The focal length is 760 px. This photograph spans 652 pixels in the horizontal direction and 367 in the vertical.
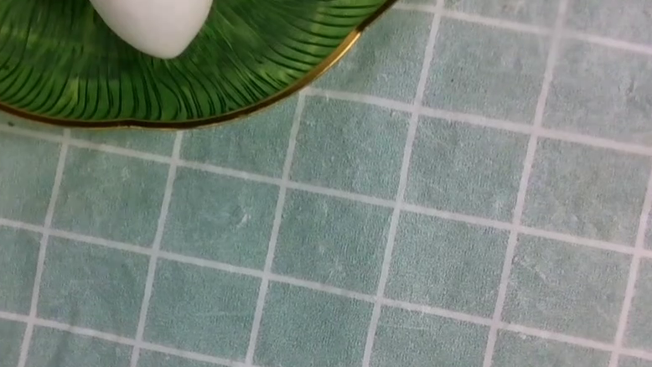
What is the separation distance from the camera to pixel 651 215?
0.315 meters

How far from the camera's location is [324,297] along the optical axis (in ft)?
1.035

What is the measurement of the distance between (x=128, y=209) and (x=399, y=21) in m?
0.138

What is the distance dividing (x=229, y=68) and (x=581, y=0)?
5.66 inches

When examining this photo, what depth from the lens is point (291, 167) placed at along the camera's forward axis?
1.046ft

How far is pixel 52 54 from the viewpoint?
317 mm

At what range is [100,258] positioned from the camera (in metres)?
0.318

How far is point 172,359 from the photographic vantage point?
31.6 centimetres

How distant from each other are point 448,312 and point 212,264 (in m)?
0.100

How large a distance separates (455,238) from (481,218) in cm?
1.3

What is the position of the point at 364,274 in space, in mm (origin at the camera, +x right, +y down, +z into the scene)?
(16, 38, 314)

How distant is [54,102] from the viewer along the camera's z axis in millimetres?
297

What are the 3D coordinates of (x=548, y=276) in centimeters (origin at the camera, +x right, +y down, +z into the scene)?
(9.0, 3.8, 31.4)

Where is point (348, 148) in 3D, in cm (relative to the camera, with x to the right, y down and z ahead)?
(0.9, -1.4, 31.7)

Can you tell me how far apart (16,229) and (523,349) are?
219 millimetres

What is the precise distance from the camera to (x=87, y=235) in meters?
0.319

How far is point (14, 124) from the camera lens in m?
0.322

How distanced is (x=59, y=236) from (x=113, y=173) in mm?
36
